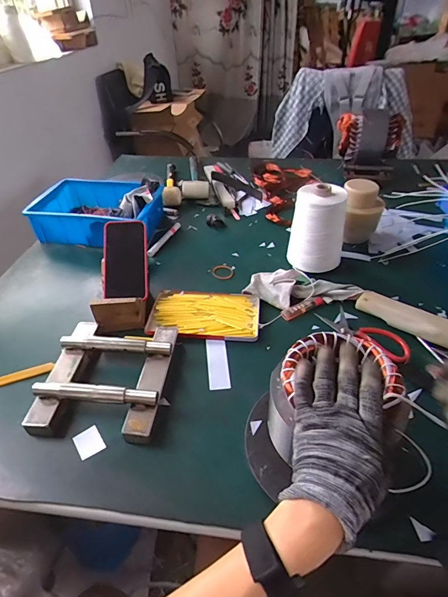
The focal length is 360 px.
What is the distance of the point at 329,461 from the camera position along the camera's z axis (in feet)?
1.017

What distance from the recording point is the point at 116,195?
0.956m

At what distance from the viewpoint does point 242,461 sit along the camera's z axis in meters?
0.464

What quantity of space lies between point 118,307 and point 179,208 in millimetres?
490

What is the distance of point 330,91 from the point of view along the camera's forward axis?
59.77 inches

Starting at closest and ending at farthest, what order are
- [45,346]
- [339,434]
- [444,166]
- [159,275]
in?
1. [339,434]
2. [45,346]
3. [159,275]
4. [444,166]

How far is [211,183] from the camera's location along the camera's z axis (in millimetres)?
1005

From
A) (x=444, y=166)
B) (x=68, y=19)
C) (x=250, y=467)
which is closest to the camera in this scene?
(x=250, y=467)

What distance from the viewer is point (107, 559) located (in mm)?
947

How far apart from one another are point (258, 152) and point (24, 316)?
195.7cm

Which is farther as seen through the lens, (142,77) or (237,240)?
(142,77)

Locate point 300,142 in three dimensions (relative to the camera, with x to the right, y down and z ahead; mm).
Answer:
(344, -702, 1634)

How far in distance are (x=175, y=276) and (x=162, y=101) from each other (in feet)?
4.342

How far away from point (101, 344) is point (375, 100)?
4.932 ft

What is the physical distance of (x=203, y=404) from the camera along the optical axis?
535 mm

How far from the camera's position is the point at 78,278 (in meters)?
0.772

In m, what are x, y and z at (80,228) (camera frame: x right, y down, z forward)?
(-0.328, -0.160, 0.832)

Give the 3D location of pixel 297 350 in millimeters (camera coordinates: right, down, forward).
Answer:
(85, 60, 421)

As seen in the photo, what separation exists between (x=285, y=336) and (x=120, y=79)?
1637mm

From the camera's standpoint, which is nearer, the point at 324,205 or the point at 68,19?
the point at 324,205

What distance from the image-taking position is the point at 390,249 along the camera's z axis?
0.827m

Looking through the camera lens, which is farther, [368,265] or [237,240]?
[237,240]

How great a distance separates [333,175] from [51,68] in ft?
3.968
